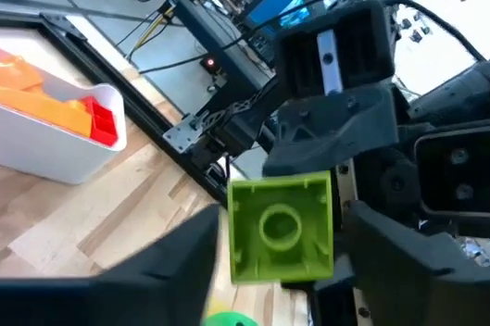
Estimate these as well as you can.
The physical width of the lime-green brick at <280, 206> comes out to 3.5 cm.
In camera coordinates, the lime-green brick at <280, 206> has a depth of 10.3 cm.
